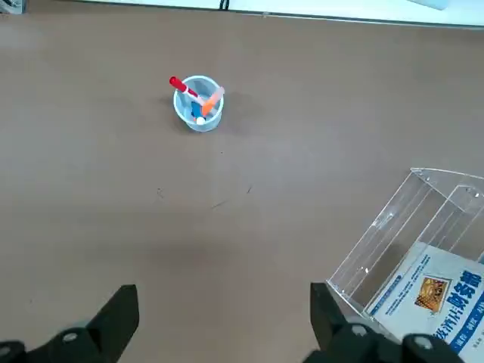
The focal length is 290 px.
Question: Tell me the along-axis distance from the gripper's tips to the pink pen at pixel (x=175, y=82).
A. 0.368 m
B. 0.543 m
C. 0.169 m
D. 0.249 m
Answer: A. 0.368 m

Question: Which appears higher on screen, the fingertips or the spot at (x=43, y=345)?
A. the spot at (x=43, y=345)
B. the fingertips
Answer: B. the fingertips

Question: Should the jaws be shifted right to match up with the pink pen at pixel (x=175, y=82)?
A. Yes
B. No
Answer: B. No

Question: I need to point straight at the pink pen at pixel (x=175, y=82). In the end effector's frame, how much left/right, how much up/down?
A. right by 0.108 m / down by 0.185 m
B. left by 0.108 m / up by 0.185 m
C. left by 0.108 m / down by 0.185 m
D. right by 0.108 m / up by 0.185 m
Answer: B. left by 0.108 m / up by 0.185 m

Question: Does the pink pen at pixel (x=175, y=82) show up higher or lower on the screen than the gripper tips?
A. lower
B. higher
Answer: B. higher

